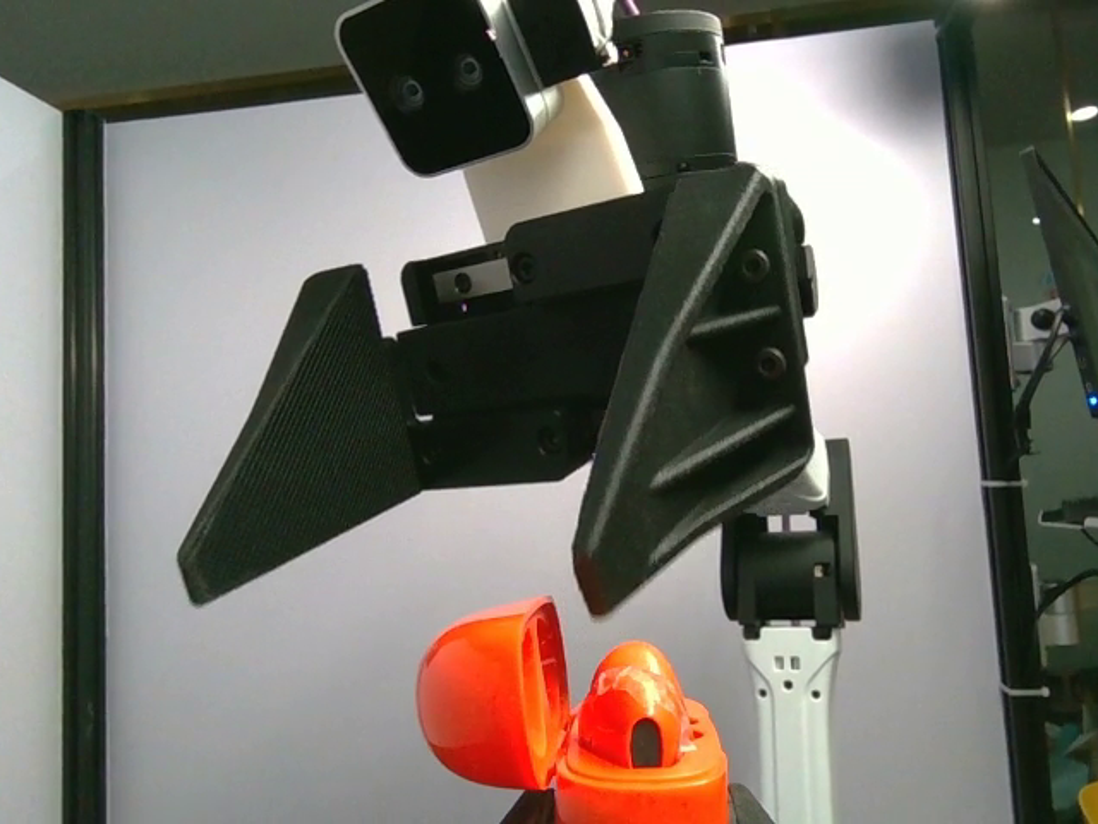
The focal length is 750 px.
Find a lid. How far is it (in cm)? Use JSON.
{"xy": [494, 713], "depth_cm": 8.2}
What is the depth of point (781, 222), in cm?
16.2
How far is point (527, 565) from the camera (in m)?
0.822
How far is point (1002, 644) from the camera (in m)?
0.751
